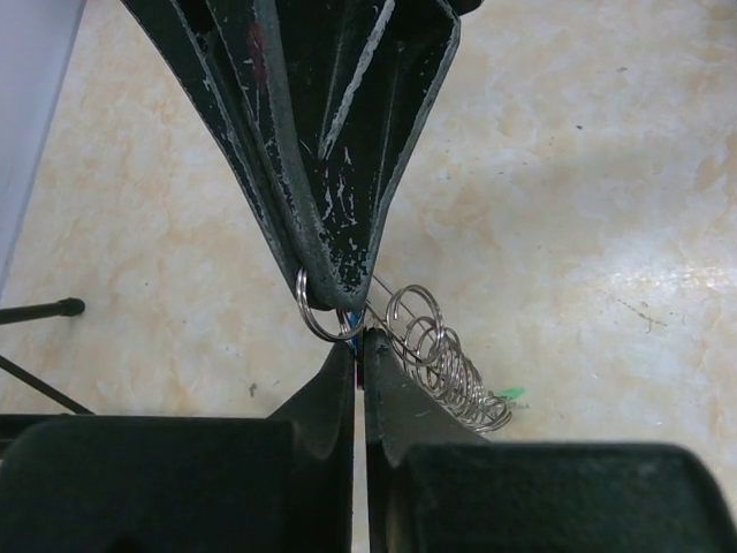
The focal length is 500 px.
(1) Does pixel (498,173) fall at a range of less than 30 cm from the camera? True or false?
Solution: False
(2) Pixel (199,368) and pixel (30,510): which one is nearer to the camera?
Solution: Of pixel (199,368) and pixel (30,510), the camera is closer to pixel (30,510).
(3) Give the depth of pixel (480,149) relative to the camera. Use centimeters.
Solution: Pixel (480,149) appears at a camera distance of 40.4 cm.
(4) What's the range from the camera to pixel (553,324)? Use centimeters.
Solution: From where the picture was taken, pixel (553,324) is about 34.3 cm away.
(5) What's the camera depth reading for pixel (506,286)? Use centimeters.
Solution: In camera coordinates, pixel (506,286) has a depth of 36.2 cm.
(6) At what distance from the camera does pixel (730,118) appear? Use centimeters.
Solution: The estimated depth of pixel (730,118) from the camera is 34.9 cm.
